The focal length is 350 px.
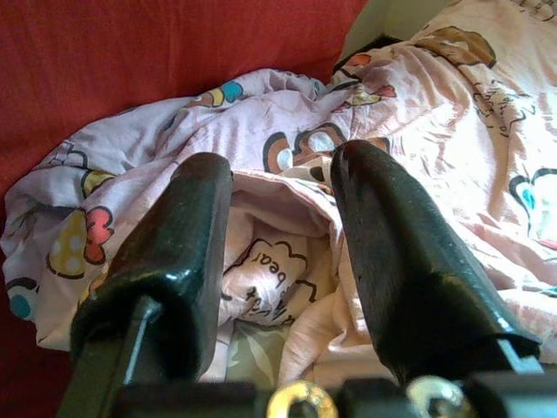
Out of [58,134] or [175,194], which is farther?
[58,134]

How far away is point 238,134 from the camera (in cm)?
41.9

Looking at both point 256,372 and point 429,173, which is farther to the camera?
point 429,173

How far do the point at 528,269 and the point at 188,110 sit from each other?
0.410 m

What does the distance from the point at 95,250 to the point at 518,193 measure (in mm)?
488

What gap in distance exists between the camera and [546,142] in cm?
50.2

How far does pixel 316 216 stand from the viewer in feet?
1.098

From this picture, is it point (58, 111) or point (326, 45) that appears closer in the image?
point (58, 111)

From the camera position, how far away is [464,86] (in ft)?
1.944

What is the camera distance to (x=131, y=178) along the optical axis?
0.355 metres

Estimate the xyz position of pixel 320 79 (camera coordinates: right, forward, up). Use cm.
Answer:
(9.2, 69.7, 25.3)

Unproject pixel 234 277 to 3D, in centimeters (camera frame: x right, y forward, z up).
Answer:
(-3.6, 31.3, -6.4)

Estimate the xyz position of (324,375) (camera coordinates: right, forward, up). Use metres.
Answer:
(0.041, 0.286, -0.140)

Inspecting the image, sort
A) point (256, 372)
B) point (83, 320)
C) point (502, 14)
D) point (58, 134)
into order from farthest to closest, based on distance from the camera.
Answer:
1. point (502, 14)
2. point (58, 134)
3. point (256, 372)
4. point (83, 320)

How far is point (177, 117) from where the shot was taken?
0.421m

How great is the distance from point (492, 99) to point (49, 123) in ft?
2.044

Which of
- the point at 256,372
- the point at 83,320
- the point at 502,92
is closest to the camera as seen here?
the point at 83,320

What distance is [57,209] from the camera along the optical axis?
375mm

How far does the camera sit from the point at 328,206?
30.9 cm

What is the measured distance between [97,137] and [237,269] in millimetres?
223

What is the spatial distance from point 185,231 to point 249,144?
363mm

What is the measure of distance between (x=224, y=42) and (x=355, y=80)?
13.40 inches

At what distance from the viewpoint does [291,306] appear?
1.085 ft
